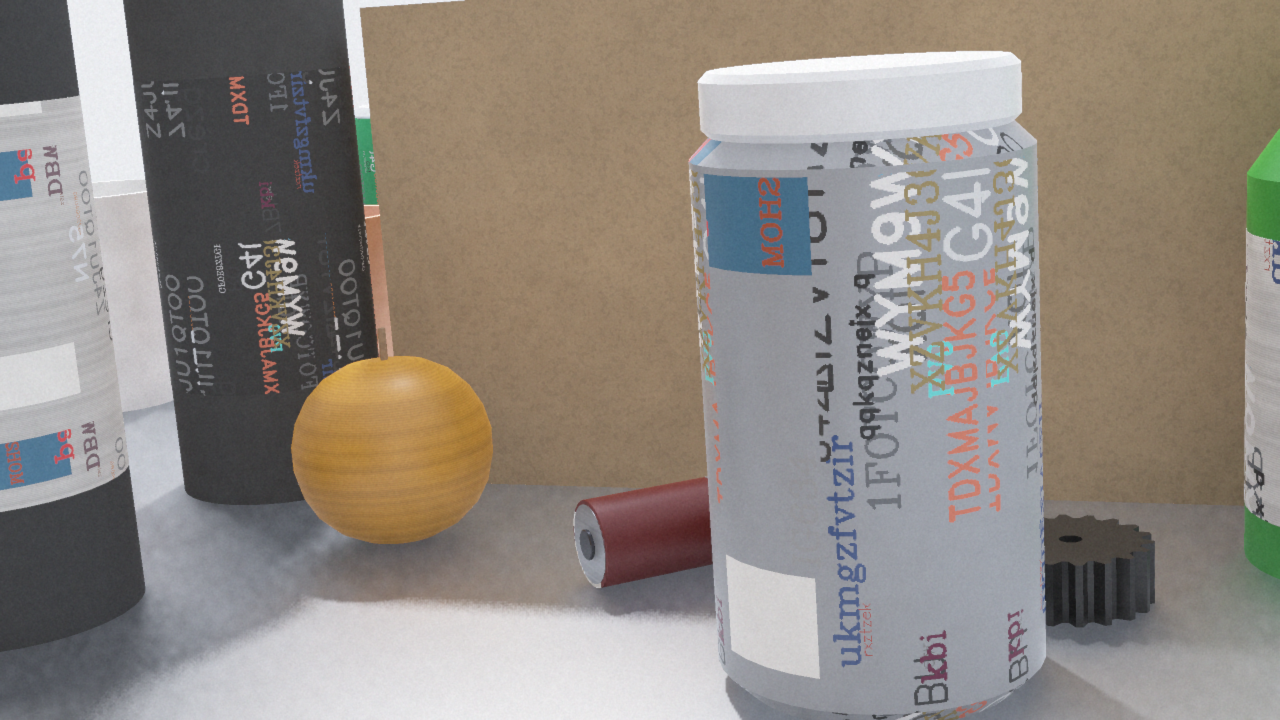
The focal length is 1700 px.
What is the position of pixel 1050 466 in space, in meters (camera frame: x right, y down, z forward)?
(0.132, 0.034, 0.544)

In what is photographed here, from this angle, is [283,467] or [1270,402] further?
[283,467]

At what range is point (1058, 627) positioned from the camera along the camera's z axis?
44.0cm

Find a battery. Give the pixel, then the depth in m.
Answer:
(644, 532), 0.485 m

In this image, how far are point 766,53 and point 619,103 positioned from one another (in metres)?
0.053

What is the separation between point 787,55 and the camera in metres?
0.542

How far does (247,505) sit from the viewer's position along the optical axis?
0.603m

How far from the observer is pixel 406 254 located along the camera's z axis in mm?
601

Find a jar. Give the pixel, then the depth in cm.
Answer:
(872, 382), 36.4 cm

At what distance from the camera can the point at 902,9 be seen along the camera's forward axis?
1.732 ft

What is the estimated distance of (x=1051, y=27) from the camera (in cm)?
51.5

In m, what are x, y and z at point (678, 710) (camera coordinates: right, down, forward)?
(0.009, 0.084, 0.405)

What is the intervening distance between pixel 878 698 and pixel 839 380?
73 mm

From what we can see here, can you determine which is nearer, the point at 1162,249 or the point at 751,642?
the point at 751,642

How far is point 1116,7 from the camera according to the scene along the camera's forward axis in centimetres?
50.8

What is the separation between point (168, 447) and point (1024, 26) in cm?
38.3

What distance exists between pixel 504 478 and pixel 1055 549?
0.225 m

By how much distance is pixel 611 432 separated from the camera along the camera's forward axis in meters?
0.591
